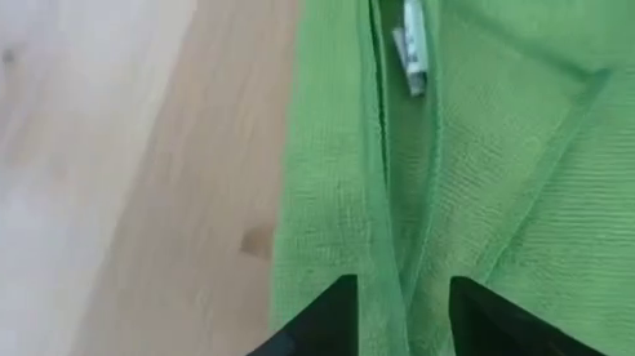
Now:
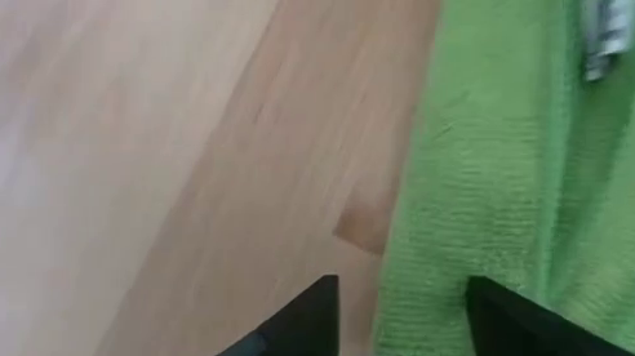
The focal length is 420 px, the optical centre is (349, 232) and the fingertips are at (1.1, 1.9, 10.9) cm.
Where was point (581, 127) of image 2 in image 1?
[415, 135]
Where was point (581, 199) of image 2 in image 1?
[420, 194]
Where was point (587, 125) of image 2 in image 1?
[421, 132]
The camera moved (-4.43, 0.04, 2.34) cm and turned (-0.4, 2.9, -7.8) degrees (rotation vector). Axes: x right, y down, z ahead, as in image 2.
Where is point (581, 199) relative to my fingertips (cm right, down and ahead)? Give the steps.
Match in image 1: (420, 194)
Lens distortion: small
With the camera's turn undone = (420, 194) rotated by (0.4, -2.9, 7.8) degrees = (403, 200)
Disparity in x = 403 - 581 = -178 px
Pixels from centre = 403 - 349 = 54 px
Depth = (focal length * move right - pixels from centre * move ahead) / disparity = (420 * (-4.43) - 54 * 2.34) / (-178) = (-1860.6 - 126.36) / (-178) = -1986.96 / (-178) = 11.2 cm
Right of the camera = (x - centre x) * depth / focal length = (581 - 349) * 11.2 / 420 = 6.2 cm
Down from the camera = (y - centre y) * depth / focal length = (199 - 232) * 11.2 / 420 = -0.9 cm
Offset = (right, down, depth) - fingertips = (6.2, -0.9, 11.2) - (1.1, 1.9, 10.9) = (5.1, -2.8, 0.3) cm
Would closing now pinch that exact spot? no
